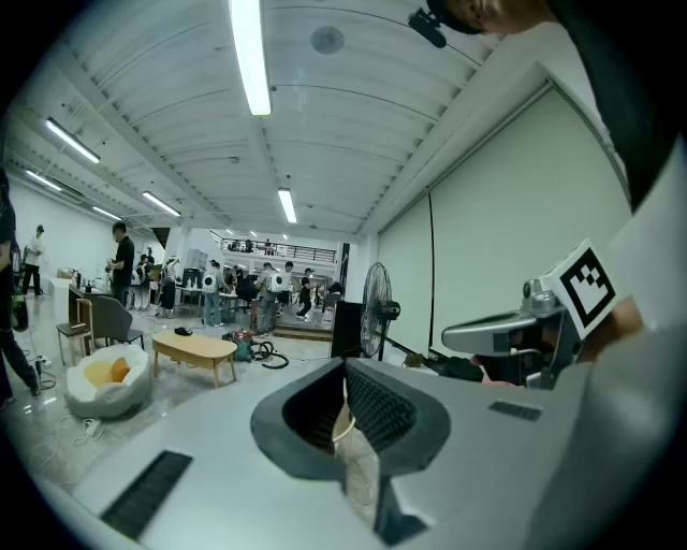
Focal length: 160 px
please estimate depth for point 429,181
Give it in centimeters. 175.5 centimeters
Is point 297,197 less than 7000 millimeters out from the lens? yes
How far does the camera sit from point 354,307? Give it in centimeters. 217.1 centimeters
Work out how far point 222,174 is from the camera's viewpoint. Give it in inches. 86.6 inches
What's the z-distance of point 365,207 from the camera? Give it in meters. 3.253 meters
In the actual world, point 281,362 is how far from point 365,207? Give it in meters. 3.290 meters
